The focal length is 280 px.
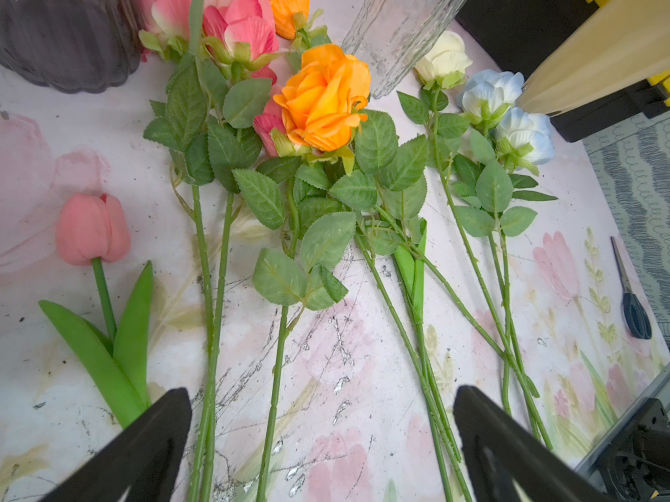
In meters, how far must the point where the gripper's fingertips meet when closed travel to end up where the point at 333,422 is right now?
0.163

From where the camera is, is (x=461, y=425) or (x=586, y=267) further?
(x=586, y=267)

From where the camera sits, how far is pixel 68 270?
0.579 feet

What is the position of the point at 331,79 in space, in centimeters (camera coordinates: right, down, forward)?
(-0.3, -11.2, 19.4)

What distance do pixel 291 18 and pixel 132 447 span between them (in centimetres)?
33.4

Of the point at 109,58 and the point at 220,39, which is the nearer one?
the point at 109,58

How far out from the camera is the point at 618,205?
0.628 metres

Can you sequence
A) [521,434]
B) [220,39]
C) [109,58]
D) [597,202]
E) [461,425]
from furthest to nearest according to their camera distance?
[597,202] > [220,39] > [109,58] > [461,425] > [521,434]

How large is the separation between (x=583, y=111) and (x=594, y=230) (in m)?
0.196

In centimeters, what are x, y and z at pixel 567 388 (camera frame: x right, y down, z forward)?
(30.2, 16.8, 38.8)

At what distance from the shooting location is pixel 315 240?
22.4cm

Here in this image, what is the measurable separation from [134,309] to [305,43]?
0.942ft

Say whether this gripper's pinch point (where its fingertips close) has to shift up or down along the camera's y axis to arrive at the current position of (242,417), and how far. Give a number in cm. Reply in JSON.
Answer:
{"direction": "down", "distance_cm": 6.6}

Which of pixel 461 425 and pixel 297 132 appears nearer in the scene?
pixel 461 425

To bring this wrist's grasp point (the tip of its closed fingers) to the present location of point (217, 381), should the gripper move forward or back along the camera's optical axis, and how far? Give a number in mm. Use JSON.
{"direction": "forward", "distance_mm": 108}

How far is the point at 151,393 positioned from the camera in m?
0.184

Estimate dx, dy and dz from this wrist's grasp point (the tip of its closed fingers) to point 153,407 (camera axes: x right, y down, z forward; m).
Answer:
(-0.048, -0.006, -0.016)

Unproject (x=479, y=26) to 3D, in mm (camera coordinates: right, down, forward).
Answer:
(239, -351, 475)

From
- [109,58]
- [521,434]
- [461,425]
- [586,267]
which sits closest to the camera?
[521,434]

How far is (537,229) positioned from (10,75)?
1.966ft

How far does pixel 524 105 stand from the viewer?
1.376ft

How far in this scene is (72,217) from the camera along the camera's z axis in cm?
15.9

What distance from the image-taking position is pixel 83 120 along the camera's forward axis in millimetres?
198

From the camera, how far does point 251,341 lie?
0.221 m

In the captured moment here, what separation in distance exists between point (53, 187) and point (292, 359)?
0.206 metres

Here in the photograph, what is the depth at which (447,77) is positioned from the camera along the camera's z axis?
1.192 ft

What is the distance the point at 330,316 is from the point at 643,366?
0.572 m
